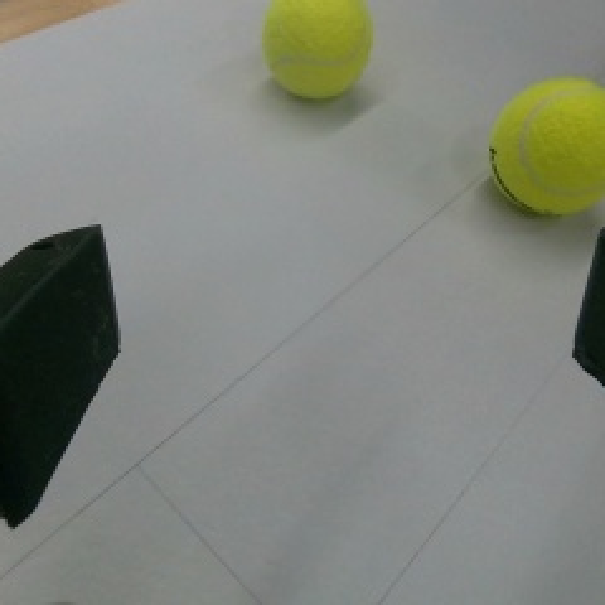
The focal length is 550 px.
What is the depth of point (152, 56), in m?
0.362
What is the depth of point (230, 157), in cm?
30.3
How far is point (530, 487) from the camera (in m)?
0.201
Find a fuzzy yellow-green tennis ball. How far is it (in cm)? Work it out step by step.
Location: (563, 127)
Edges: (560, 79), (560, 213)
Apparent span = 213 - 79 = 134 px
True span ≈ 6.3 cm
Depth = focal length × true span / apparent span = 550 × 6.3 / 134 = 25.9 cm
